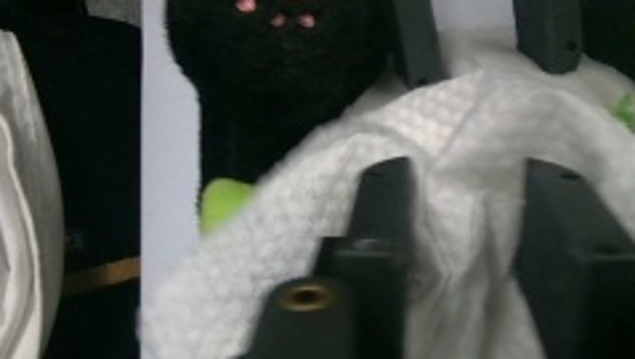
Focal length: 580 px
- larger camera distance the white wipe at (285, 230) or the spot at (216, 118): spot at (216, 118)
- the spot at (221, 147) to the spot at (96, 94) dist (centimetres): 26.4
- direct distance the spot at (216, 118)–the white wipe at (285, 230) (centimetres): 4.6
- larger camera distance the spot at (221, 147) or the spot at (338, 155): spot at (221, 147)
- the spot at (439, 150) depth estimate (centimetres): 9.8
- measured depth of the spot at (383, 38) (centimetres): 13.6
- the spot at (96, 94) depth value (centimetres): 37.0
